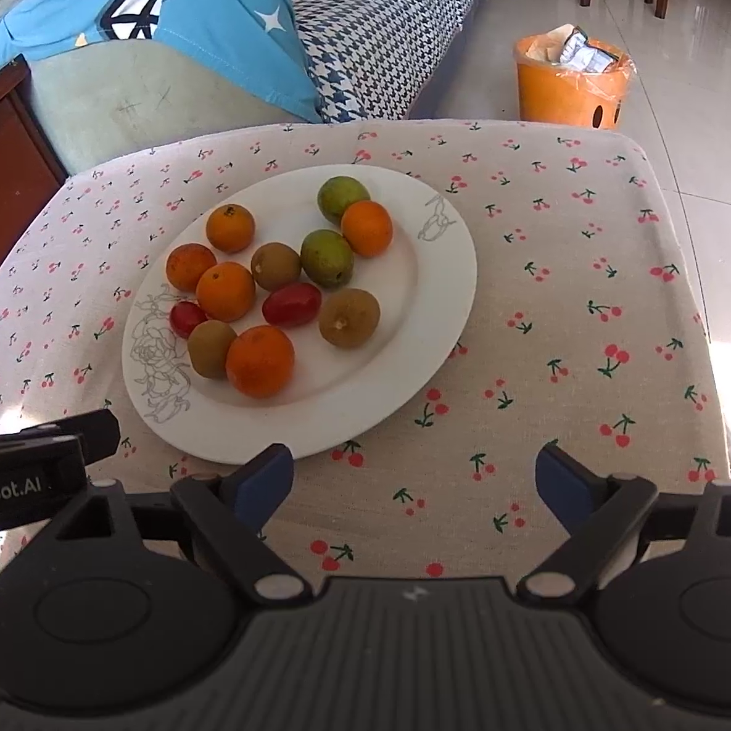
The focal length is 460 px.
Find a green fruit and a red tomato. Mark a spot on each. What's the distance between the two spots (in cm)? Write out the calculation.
Green fruit: pixel (326, 253), depth ≈ 22.4 cm
Red tomato: pixel (291, 306), depth ≈ 22.1 cm
Difference in the image plane ≈ 3.1 cm
Depth difference = 22.4 - 22.1 = 0.3 cm
Straight-line distance = √(difference in the image plane² + depth difference²) = √(3.1² + 0.3²) = 3.1 cm
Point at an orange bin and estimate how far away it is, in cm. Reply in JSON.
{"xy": [555, 94], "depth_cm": 59.8}
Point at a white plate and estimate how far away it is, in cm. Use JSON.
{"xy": [339, 392], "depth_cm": 20.1}
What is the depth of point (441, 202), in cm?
25.4
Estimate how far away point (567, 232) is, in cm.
25.0
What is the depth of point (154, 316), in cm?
24.2
